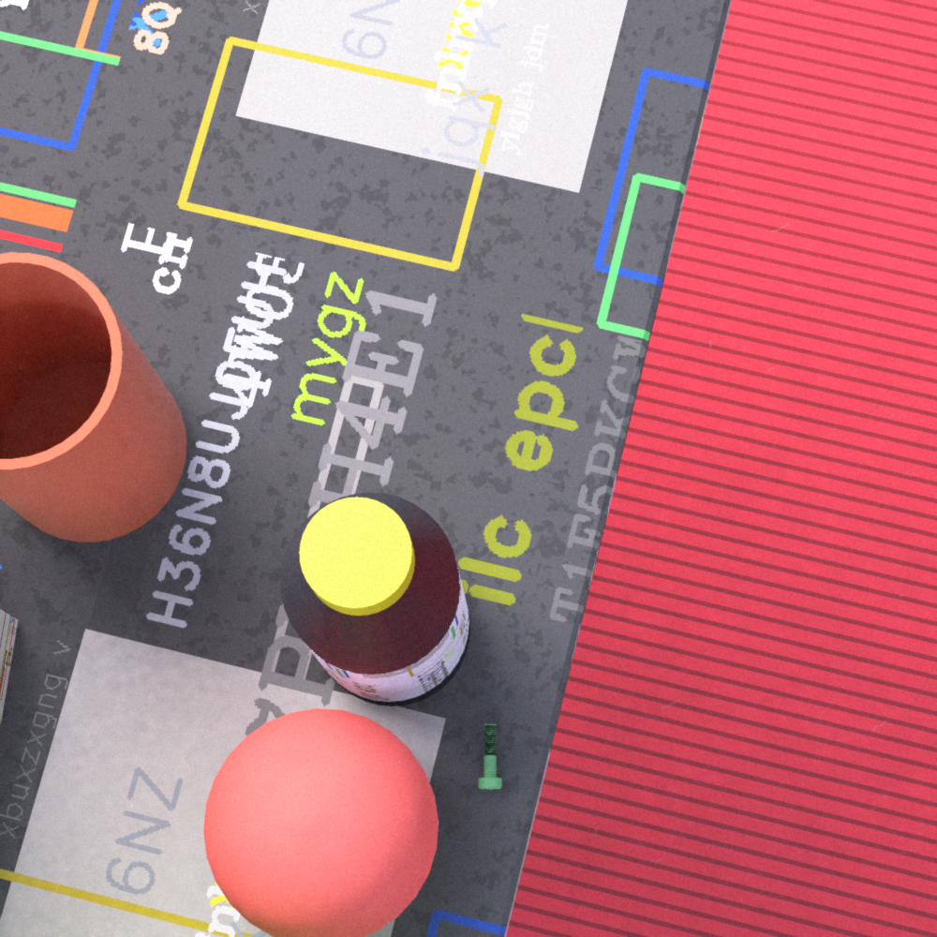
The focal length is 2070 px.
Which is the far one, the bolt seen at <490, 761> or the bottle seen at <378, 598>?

bolt

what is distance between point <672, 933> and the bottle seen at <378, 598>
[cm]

107.2

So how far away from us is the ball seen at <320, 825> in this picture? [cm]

60.2

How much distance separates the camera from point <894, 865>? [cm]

156.2

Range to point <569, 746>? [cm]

159.1

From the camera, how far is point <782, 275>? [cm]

166.9

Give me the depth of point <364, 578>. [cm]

54.9

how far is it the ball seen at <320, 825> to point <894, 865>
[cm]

104.5

